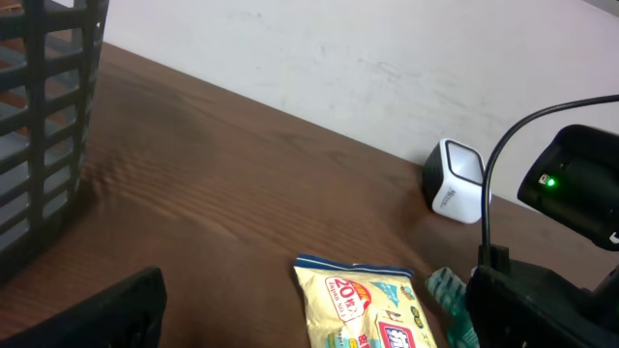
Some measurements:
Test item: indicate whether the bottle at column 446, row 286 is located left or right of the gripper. Right, judging by the image.
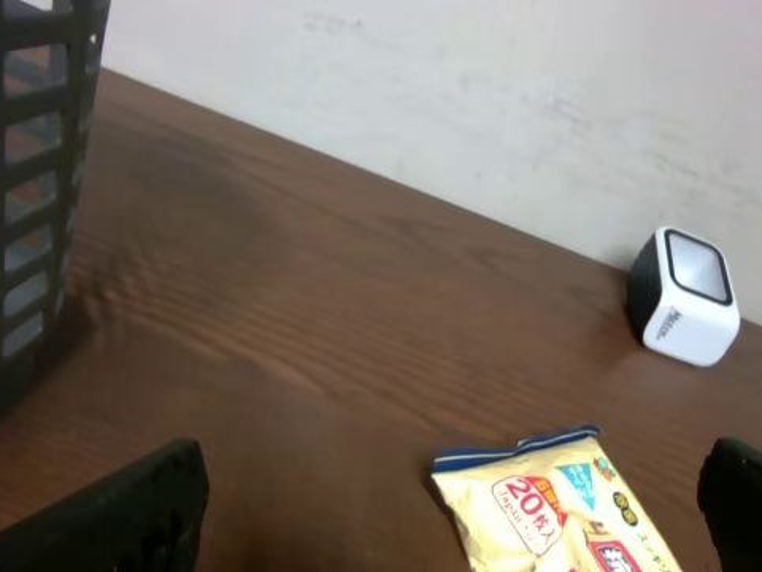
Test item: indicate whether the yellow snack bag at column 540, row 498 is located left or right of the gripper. Right, judging by the image.
